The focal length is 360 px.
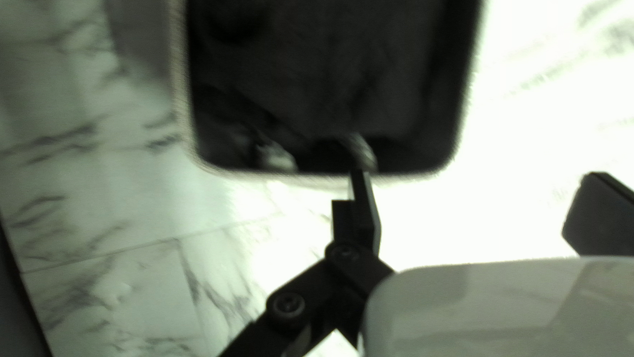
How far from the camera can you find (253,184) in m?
0.369

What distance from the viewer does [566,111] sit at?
391mm

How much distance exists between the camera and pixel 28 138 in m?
0.340

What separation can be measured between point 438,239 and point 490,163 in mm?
102

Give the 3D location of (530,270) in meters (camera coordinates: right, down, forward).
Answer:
(0.045, 0.018, 0.075)

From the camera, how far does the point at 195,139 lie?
0.804 feet

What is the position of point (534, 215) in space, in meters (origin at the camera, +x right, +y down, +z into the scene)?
(0.248, 0.033, 0.408)

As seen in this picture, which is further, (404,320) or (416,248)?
(416,248)

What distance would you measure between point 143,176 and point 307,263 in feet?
0.630

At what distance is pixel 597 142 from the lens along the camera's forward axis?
0.401 meters

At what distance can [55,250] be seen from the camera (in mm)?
359

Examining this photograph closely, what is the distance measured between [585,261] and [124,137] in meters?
0.373

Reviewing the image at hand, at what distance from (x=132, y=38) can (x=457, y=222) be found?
383mm

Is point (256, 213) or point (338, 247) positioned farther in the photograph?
point (256, 213)

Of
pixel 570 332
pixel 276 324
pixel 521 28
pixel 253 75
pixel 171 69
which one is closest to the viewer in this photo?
pixel 570 332

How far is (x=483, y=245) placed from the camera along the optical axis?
40.8cm

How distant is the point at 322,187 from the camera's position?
1.237 ft
